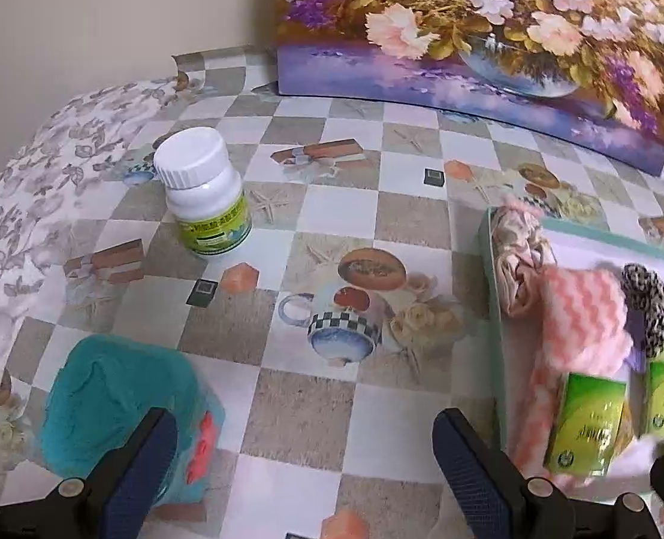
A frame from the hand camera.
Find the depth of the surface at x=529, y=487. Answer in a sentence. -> Along the camera's viewing axis, the surface at x=529, y=487 is 6.7 centimeters out.
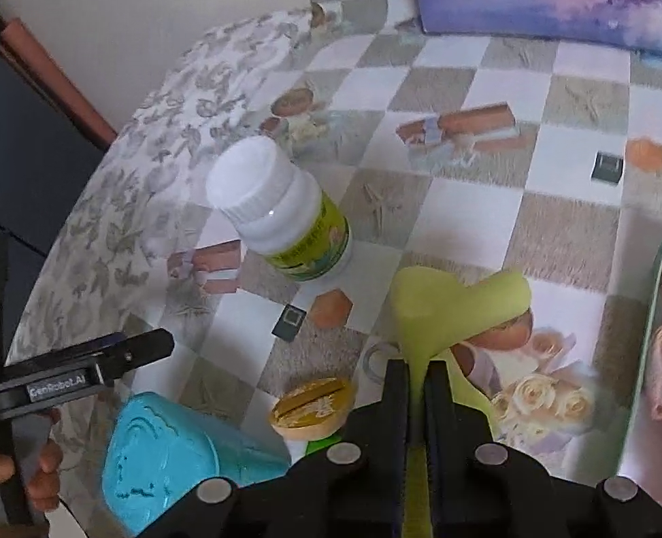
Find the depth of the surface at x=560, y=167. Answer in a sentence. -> Along the camera's viewing axis, the surface at x=560, y=167 is 24.5 centimeters out.
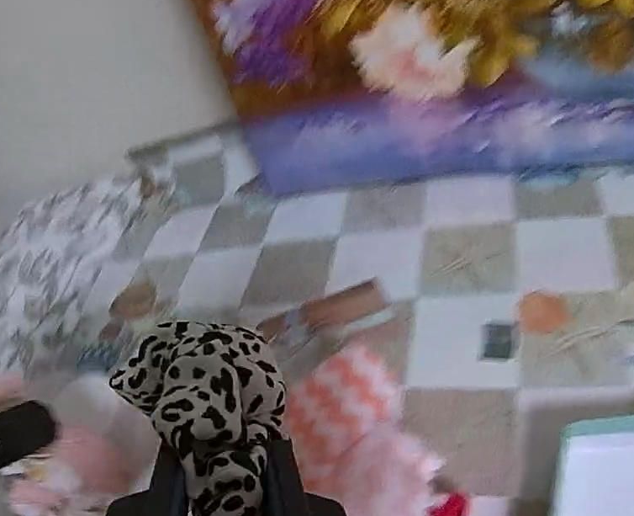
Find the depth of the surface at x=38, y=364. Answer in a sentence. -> Along the camera's viewing axis, the surface at x=38, y=364 is 43.0 centimeters out.
